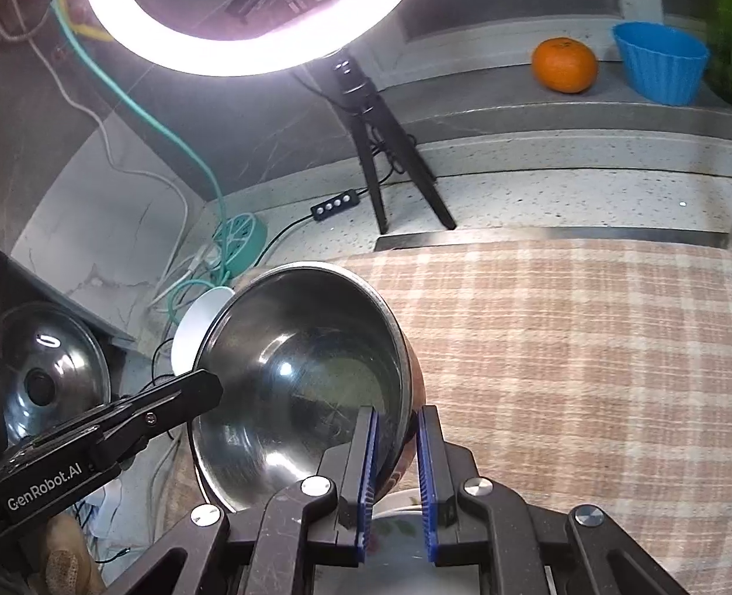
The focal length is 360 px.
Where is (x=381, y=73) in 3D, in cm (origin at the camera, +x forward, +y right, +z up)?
(45.7, 1.6, 33.1)

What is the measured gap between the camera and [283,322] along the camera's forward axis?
6.93 inches

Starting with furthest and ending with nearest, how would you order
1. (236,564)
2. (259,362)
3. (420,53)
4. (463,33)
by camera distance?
(420,53) > (463,33) > (259,362) > (236,564)

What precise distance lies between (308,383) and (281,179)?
44.3cm

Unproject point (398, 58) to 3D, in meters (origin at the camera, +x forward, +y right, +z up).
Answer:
(0.432, 0.038, 0.343)

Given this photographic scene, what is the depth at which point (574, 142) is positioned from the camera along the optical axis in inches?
12.88

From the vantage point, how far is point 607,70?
0.301 meters

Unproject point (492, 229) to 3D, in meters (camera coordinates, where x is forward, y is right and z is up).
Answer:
(0.363, 0.133, 0.074)

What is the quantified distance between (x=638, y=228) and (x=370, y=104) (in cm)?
28.9

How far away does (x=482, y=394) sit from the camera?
25.0cm

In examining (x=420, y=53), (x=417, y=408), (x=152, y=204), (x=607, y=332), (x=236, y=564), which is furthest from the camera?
(x=152, y=204)

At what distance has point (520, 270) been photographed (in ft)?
0.957

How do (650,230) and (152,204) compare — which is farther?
(152,204)

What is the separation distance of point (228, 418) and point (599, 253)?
0.301 m

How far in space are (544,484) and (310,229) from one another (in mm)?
434

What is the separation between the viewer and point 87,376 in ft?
1.764

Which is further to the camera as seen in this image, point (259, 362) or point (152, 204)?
point (152, 204)

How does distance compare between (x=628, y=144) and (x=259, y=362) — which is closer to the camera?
(x=259, y=362)

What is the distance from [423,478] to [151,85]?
1.956 ft

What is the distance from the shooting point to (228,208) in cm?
63.5

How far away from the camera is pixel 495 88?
1.197 feet

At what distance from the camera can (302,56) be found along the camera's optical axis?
24.8 cm

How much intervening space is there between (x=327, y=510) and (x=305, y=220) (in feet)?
1.622
